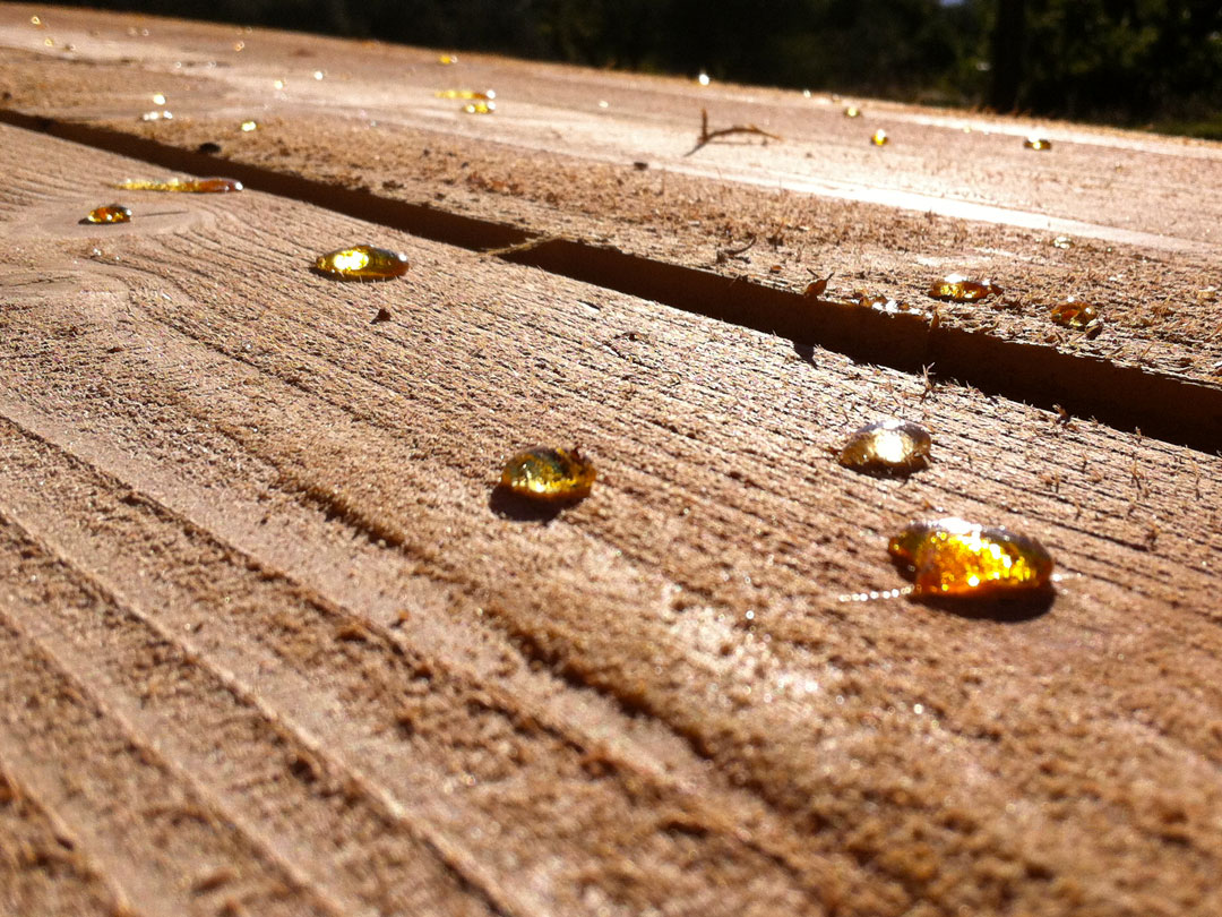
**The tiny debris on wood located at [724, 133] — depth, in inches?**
12.3 in.

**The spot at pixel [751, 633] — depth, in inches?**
5.3 in.

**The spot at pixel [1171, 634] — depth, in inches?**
5.4 in.

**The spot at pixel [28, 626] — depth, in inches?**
5.3 in.

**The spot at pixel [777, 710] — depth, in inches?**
5.1 in.

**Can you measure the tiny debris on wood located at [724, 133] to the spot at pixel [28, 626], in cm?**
20.7 cm.

